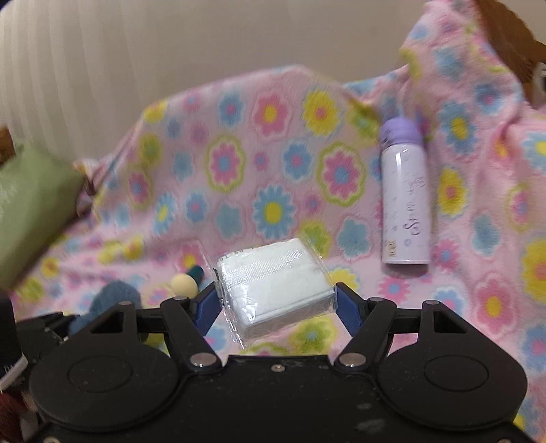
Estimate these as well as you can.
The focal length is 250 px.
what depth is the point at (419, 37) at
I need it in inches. 8.9 in.
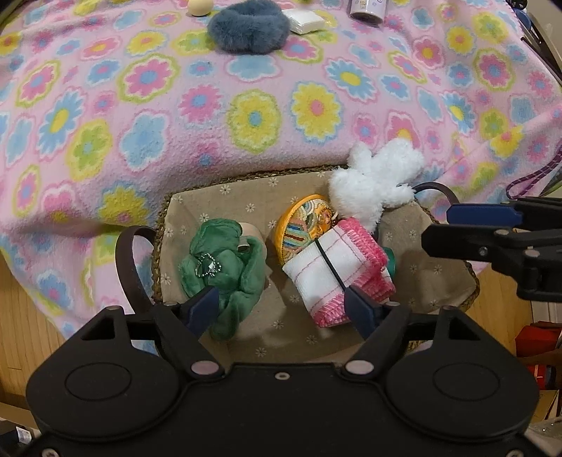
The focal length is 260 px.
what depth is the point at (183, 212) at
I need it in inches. 8.9 in.
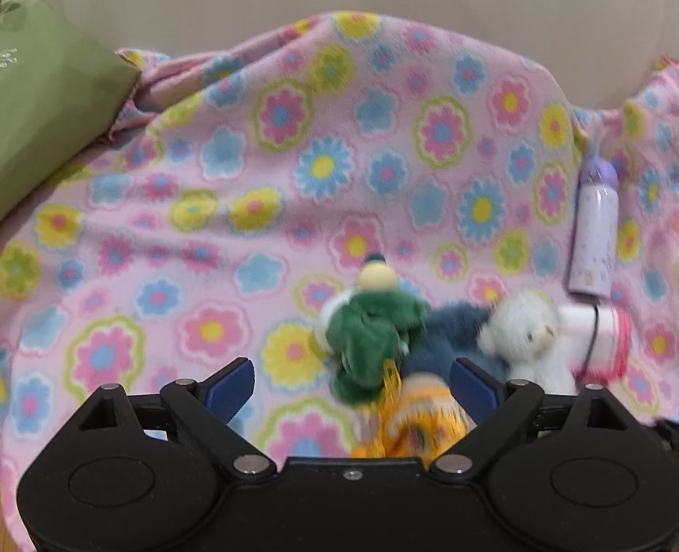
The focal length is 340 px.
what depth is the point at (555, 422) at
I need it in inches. 3.1 in.
